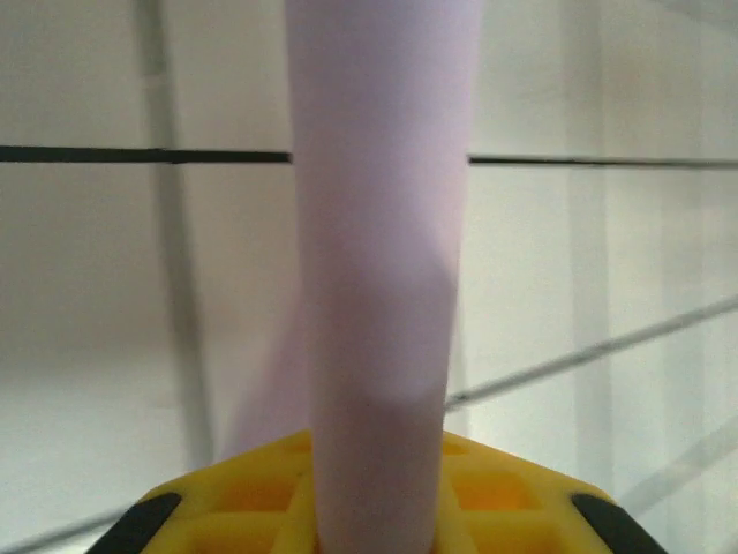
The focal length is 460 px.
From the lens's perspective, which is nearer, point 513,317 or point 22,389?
point 22,389

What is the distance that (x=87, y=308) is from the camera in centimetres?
12.3

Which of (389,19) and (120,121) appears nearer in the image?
(389,19)

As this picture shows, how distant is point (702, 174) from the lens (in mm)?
307

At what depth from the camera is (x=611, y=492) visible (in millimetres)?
263

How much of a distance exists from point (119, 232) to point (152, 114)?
0.04 m

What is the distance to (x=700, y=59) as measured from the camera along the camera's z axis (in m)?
0.30

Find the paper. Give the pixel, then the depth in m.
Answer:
(381,266), 0.048 m

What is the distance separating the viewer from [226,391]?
0.14m

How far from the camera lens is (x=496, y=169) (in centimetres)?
20.3

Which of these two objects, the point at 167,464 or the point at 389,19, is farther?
the point at 167,464

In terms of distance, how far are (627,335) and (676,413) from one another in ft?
0.28

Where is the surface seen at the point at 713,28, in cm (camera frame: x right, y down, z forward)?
(23.3, -16.9, 30.5)

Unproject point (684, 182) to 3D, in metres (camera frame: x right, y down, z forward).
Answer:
(0.206, -0.063, 0.294)

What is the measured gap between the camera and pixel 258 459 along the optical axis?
0.243ft

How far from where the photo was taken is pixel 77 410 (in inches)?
4.84

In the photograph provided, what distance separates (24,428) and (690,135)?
1.227 feet
